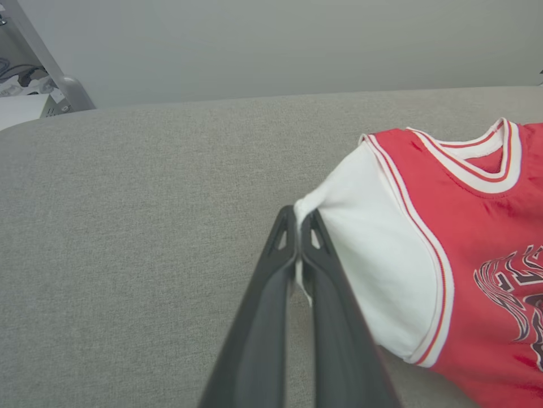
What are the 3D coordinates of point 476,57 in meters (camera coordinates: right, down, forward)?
(0.486, -0.347, 0.599)

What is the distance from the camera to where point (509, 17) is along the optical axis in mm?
518

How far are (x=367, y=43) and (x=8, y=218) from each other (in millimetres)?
654

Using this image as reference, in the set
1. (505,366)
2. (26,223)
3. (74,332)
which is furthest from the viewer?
(26,223)

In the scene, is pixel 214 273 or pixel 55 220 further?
pixel 55 220

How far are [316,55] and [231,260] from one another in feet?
1.641

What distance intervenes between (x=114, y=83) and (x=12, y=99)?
0.283 metres

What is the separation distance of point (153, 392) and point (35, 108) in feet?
2.377

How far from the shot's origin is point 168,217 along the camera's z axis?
29.5 centimetres

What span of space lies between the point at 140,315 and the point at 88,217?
0.121m

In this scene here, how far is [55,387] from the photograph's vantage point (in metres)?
0.225

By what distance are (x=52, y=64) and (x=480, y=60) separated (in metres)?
0.949

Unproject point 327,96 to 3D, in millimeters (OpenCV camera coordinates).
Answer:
(88, -171, 425)

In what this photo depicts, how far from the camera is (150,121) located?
0.373 meters

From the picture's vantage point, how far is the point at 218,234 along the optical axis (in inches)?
11.31

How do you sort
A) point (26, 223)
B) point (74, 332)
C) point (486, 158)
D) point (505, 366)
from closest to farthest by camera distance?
1. point (505, 366)
2. point (74, 332)
3. point (486, 158)
4. point (26, 223)

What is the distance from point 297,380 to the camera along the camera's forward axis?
0.218m

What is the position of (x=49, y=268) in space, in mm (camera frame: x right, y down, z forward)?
(-211, 62, 271)

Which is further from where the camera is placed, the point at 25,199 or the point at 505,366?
the point at 25,199

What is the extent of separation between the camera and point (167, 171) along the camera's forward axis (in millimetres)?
325

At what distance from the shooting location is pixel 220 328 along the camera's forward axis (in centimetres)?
24.6

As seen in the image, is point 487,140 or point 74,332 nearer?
point 74,332

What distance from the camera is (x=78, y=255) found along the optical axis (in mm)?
277
